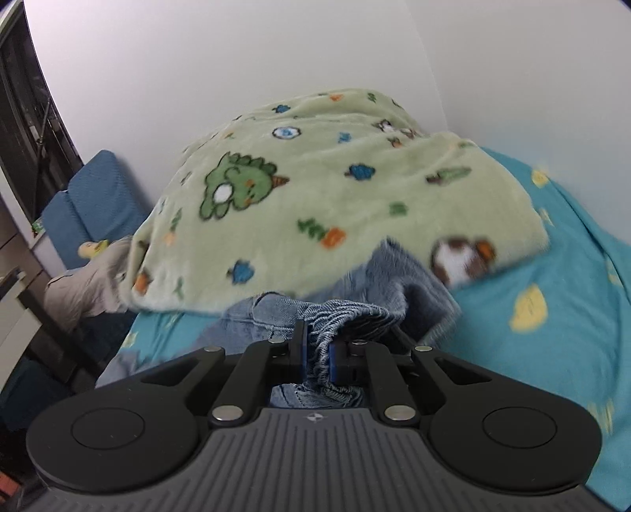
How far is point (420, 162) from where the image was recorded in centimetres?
51.9

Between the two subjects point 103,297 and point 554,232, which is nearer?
point 554,232

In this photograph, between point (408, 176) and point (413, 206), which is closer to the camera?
point (413, 206)

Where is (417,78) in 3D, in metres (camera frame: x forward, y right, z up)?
(0.851, 0.355, 0.630)

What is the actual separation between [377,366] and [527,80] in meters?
0.626

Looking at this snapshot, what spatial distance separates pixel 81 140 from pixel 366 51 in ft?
4.094

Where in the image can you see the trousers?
(347, 315)

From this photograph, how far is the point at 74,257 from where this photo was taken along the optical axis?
3.496ft

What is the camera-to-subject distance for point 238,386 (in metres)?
0.068

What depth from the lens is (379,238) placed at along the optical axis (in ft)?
1.340

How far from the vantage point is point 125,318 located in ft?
2.911

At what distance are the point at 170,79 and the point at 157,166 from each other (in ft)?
1.171

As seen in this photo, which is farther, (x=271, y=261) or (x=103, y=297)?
(x=103, y=297)

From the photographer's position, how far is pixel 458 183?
410 millimetres

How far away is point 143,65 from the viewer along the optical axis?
79.4 centimetres

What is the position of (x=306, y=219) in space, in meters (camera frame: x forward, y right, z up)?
(0.484, -0.017, 0.063)

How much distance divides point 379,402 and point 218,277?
1.600 ft

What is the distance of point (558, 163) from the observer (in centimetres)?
40.7
